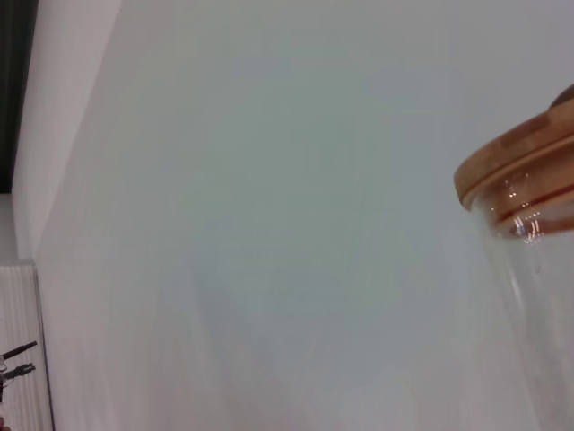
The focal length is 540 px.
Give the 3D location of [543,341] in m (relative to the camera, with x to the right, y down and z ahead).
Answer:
(0.143, 0.072, 0.315)

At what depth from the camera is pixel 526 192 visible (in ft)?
0.760

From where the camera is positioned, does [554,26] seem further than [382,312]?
No

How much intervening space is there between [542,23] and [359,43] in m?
0.179

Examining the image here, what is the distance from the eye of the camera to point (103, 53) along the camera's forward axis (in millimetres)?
1261

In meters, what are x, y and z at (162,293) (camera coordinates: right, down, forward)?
(-0.233, 0.136, 0.973)

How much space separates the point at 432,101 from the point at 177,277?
1.980 ft

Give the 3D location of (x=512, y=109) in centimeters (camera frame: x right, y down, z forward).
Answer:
(14.8, -7.2, 36.9)

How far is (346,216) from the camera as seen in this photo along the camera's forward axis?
1.702 feet

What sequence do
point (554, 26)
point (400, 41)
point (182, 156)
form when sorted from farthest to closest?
1. point (182, 156)
2. point (400, 41)
3. point (554, 26)

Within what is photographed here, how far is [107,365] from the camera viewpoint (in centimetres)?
133.1

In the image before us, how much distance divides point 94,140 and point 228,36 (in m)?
0.762

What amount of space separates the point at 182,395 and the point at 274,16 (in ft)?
2.041

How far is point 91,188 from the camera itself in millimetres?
1394

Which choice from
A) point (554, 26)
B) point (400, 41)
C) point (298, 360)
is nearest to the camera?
point (554, 26)

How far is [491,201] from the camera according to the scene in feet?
0.812

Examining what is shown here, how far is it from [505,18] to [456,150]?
0.311 ft

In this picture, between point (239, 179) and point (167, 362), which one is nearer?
point (239, 179)

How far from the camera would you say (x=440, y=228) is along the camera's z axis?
16.79 inches

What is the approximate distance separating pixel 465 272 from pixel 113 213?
3.202ft

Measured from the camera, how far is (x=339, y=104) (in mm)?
523

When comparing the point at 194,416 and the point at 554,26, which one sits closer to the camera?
the point at 554,26

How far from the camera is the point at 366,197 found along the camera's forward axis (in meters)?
0.496
